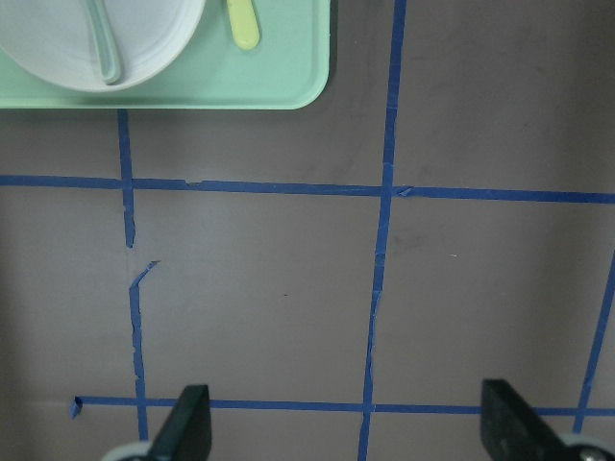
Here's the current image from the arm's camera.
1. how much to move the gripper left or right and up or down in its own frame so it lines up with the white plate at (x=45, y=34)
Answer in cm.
24.1 centimeters to the left / 20.4 centimeters up
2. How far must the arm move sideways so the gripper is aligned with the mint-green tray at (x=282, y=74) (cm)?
3.7 centimeters to the left
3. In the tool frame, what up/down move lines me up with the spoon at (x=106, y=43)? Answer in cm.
19.6 centimeters up
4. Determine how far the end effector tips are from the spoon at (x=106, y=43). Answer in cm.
36.5 centimeters
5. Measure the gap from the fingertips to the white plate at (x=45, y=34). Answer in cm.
39.7 centimeters
